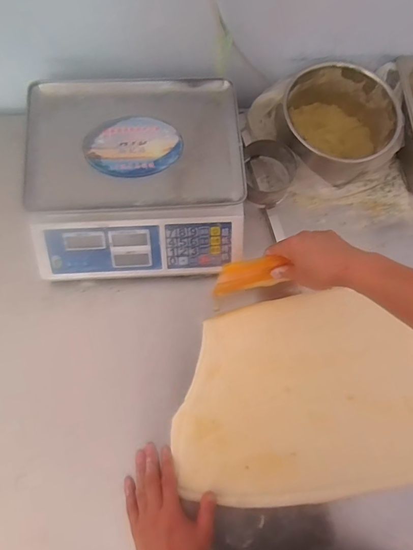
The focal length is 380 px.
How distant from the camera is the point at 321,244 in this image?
531mm

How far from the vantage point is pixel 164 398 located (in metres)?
0.660

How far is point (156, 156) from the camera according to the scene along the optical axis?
61.5 cm

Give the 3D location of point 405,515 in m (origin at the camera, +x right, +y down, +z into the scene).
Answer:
(0.323, 0.391, 0.625)

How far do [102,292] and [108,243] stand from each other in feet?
0.316

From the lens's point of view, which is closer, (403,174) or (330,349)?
(330,349)

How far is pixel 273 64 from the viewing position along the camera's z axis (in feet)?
2.414

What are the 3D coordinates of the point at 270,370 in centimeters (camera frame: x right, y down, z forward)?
(10.2, 15.4, 61.6)

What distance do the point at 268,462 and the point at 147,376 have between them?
239 mm

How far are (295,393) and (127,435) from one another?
28.7 centimetres

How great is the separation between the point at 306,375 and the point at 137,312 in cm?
30.2

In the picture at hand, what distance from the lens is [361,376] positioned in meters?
0.636

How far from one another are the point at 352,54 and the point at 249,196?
316 mm

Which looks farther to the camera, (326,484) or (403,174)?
(403,174)

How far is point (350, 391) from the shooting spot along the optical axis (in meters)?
0.630

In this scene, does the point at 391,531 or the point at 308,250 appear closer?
the point at 308,250

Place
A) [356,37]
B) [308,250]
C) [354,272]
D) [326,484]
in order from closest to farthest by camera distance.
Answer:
[354,272]
[308,250]
[326,484]
[356,37]

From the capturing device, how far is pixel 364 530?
0.614 m

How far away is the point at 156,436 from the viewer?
2.120 ft

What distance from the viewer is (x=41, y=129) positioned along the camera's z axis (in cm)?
60.5

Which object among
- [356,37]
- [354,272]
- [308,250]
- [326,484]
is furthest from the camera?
[356,37]

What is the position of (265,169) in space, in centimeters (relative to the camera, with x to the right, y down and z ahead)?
(11.1, -20.0, 72.5)

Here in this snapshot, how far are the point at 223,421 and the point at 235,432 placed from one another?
0.081 ft
